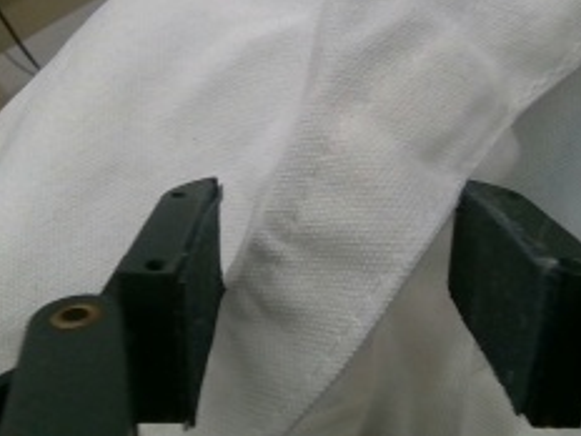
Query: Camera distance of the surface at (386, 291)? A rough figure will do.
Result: 10 centimeters
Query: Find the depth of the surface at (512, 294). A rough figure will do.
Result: 8 centimeters
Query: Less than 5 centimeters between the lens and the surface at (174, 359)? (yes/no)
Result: no
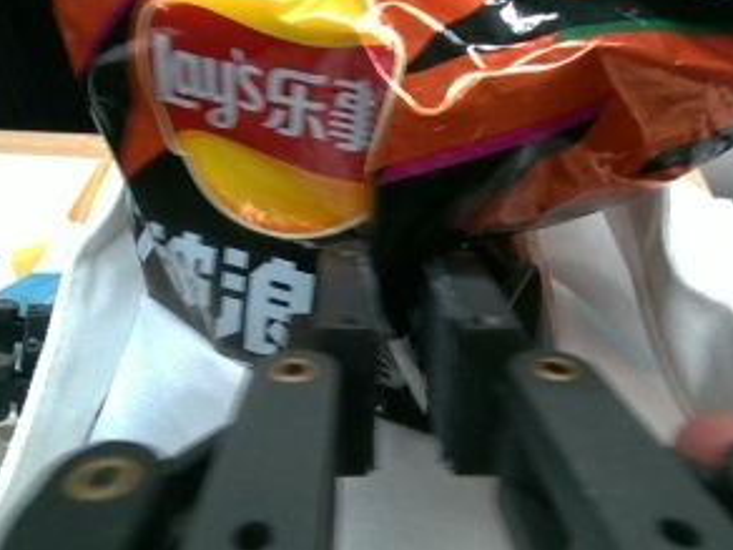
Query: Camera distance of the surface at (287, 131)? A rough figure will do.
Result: 10 centimeters
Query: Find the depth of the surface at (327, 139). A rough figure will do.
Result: 10 centimeters
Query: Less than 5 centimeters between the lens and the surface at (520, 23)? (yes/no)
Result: no
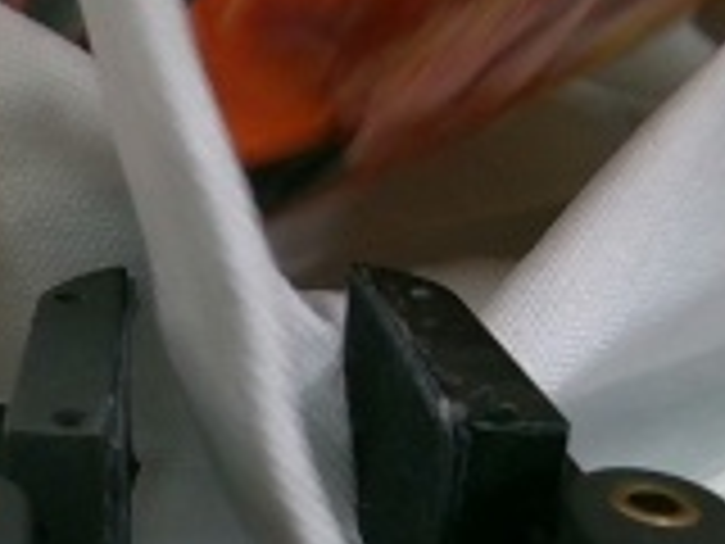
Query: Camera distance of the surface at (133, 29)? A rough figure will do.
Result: 9 centimeters
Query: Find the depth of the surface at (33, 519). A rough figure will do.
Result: 7 centimeters
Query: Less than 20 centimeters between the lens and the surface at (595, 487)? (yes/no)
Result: yes
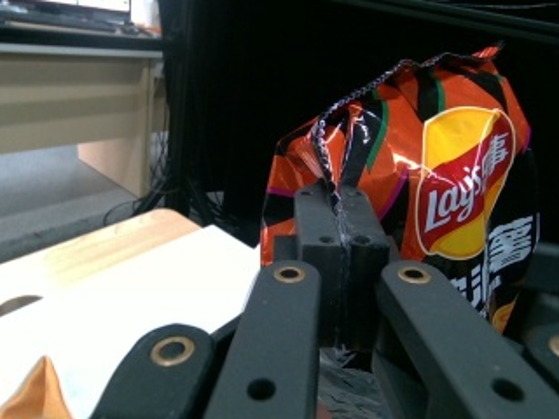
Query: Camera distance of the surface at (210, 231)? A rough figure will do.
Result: 53 centimeters
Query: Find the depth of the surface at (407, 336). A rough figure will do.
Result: 6 centimeters
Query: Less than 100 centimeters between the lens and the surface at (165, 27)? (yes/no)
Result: no
